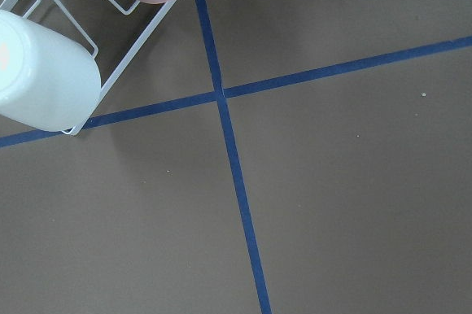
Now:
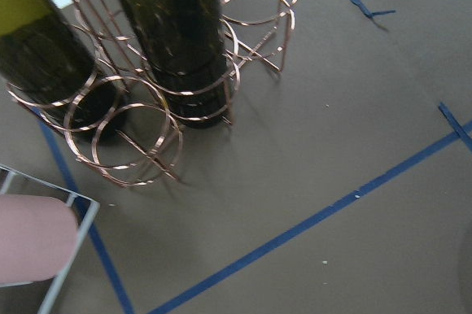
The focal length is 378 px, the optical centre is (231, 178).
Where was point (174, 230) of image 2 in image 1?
[284, 13]
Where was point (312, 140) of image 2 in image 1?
out of view
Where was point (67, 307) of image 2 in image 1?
[157, 55]
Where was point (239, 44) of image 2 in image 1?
out of view
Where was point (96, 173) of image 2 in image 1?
out of view
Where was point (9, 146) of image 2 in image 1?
out of view
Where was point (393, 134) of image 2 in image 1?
out of view
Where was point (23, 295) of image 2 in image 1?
[113, 29]
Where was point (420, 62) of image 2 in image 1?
out of view
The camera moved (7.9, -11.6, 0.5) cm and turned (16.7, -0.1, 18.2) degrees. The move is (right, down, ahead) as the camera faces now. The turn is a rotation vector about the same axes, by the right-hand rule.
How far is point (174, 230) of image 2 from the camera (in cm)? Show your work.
Same point in image 1: (284, 13)
Lens distortion: small
Corrected for the turn = (284, 13) rotated by (-16.7, 0.1, -18.2) degrees = (247, 123)
Shift in y = 123 - 230 = -107 px
Pixels from centre = 123 - 178 = -55 px
Depth = (focal length * move down - pixels from centre * move ahead) / shift = (378 * (-11.6) - (-55) * 0.5) / (-107) = (-4384.8 - (-27.5)) / (-107) = -4357.3 / (-107) = 40.7 cm
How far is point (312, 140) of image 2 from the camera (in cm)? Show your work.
Same point in image 1: out of view, so can't triangulate
Depth by eye: about 42.7 cm
